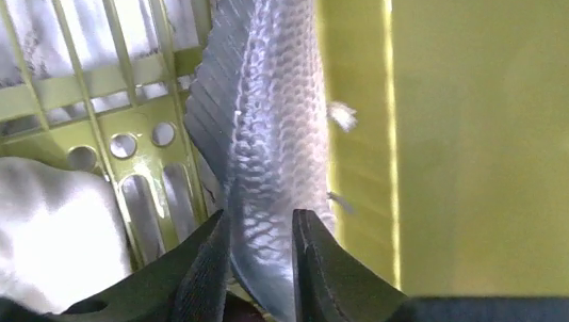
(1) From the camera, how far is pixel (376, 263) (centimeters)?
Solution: 22.7 centimeters.
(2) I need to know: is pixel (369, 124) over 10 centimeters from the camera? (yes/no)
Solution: Yes.
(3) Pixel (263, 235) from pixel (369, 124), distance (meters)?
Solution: 0.074 meters.
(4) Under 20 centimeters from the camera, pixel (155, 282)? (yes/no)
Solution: Yes.
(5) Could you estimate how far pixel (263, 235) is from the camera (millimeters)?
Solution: 155 millimeters.
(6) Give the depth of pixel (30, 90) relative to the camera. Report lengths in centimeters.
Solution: 15.5 centimeters.
